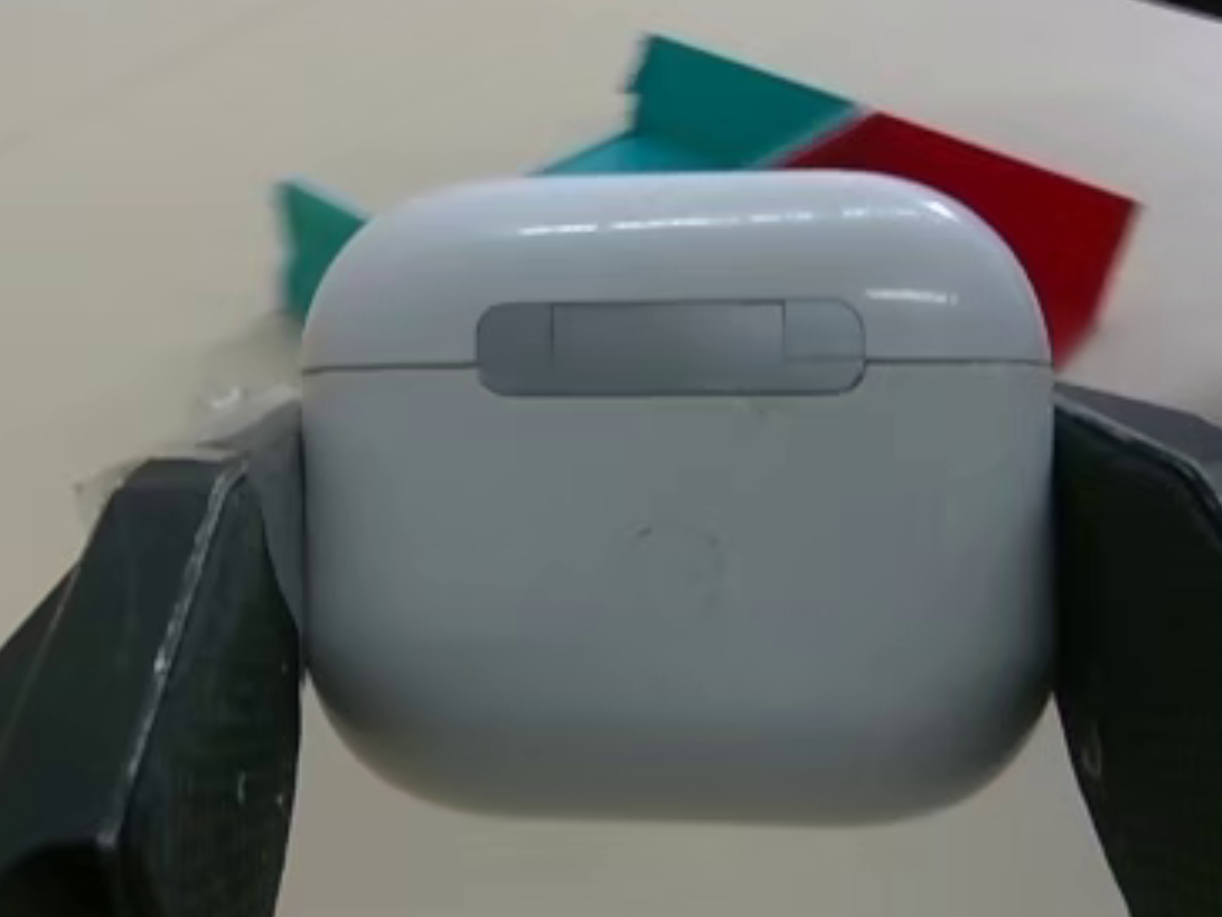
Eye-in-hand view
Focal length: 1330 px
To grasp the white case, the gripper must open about 5.0 centimeters.
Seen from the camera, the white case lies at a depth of 8.7 centimeters.
